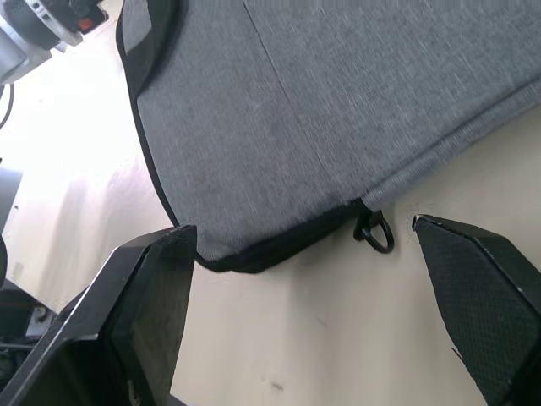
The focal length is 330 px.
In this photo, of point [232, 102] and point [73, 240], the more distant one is point [73, 240].
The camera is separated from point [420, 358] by 11 cm.
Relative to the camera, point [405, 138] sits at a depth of 10 cm.
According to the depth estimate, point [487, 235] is 8 cm from the camera.
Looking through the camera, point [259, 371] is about 16 cm away.
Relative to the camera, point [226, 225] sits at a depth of 15 cm.
